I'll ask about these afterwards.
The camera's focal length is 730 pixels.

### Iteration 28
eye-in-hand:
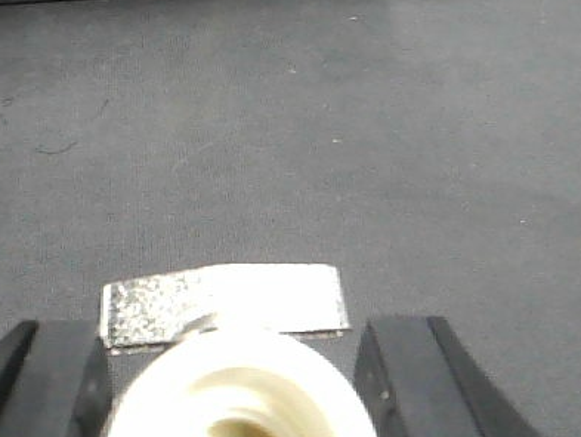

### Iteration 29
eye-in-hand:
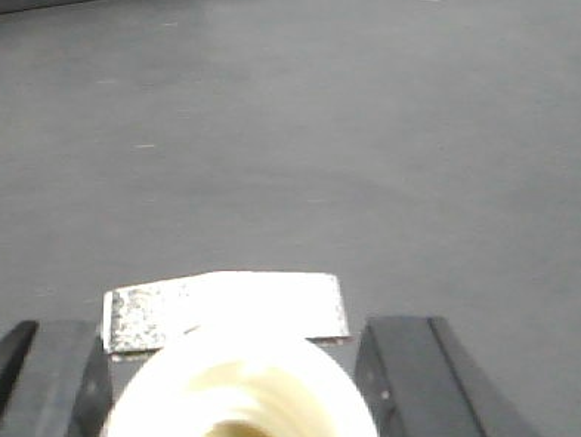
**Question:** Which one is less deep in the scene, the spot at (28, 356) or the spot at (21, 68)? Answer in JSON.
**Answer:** {"answer": "spot at (28, 356)"}

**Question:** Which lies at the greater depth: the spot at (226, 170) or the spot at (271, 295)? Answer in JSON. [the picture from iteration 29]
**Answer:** {"answer": "spot at (226, 170)"}

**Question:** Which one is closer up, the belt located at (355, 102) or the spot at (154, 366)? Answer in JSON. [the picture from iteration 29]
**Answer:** {"answer": "spot at (154, 366)"}

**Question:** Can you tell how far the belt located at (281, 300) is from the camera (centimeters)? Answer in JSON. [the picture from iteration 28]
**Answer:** {"answer_cm": 15}

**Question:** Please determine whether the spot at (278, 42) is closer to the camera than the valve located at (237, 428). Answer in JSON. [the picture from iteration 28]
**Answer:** {"answer": false}

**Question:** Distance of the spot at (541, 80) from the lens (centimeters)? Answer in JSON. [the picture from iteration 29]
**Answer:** {"answer_cm": 79}

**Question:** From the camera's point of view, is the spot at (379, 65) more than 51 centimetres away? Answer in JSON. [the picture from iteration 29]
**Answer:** {"answer": true}

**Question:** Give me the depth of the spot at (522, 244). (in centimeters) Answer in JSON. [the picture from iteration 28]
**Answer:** {"answer_cm": 61}

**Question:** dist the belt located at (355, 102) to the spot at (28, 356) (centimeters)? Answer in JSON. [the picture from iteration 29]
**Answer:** {"answer_cm": 67}

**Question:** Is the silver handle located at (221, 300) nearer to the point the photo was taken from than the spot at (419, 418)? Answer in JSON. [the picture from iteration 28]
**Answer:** {"answer": false}

